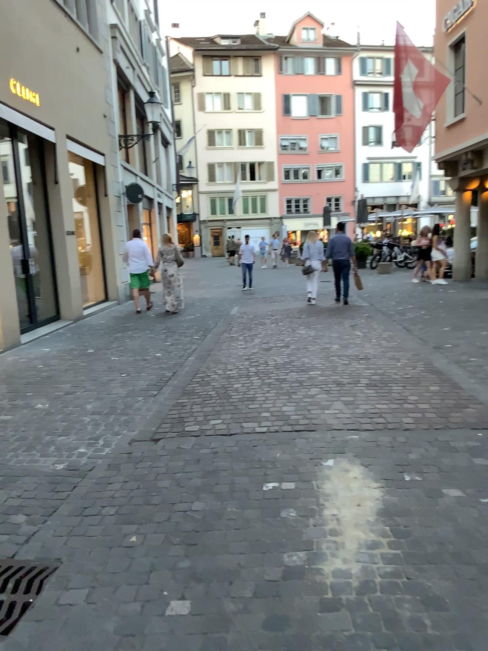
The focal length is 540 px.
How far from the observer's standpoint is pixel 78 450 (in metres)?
3.70

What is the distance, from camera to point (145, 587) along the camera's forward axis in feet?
7.18

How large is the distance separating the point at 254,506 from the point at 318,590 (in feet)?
2.43

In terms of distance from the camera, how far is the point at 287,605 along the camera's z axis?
6.56 ft

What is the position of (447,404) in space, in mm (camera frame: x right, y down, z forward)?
(1602, 674, 4234)

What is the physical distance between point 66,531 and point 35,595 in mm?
476

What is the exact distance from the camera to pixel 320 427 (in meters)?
3.90

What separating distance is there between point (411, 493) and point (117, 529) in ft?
4.96

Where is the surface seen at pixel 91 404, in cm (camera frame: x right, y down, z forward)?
(-132, 75, 472)

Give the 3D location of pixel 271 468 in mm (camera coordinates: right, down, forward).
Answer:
(174, 895, 3232)

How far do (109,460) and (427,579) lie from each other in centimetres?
213

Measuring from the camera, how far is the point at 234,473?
3.20m

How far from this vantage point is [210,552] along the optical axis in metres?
2.39

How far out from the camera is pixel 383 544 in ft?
7.70

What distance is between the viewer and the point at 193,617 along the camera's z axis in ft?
6.49

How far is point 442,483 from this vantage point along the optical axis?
2.91 meters
